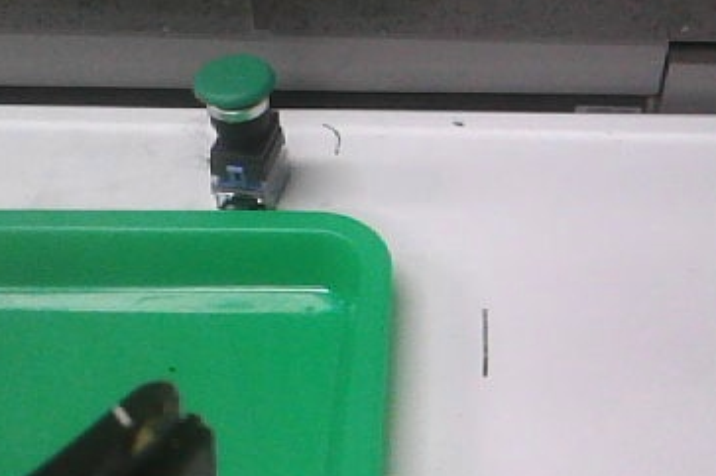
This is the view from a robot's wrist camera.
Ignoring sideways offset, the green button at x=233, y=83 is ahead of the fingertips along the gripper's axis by 34.7 cm.
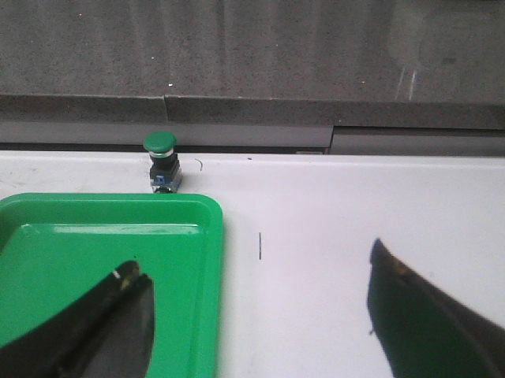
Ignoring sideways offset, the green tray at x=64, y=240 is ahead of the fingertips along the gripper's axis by 28.9 cm.
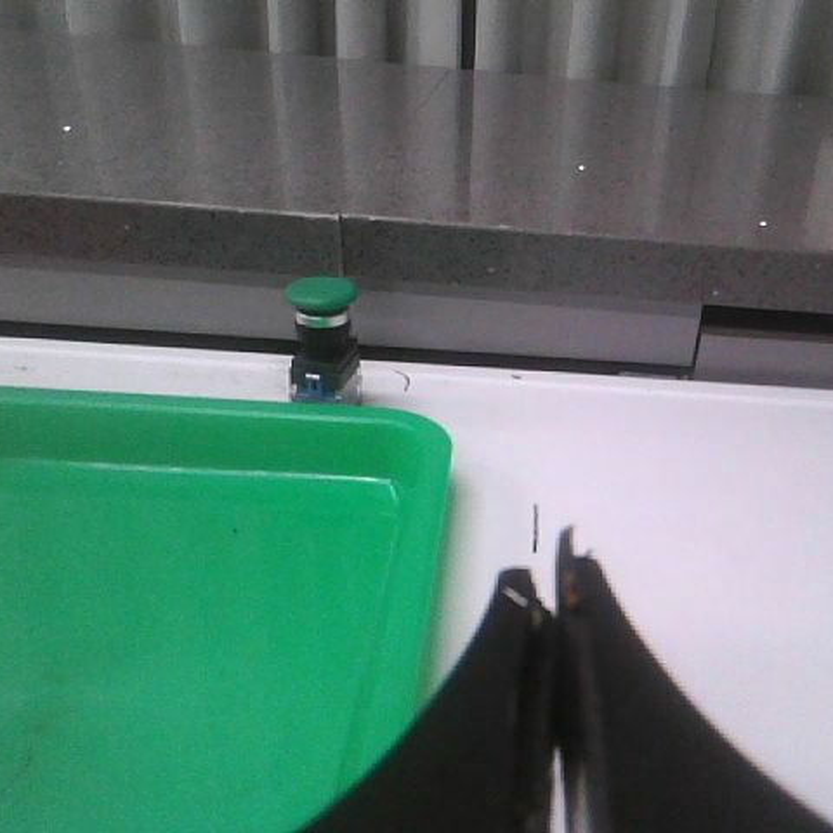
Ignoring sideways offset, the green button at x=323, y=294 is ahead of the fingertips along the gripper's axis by 34.5 cm.
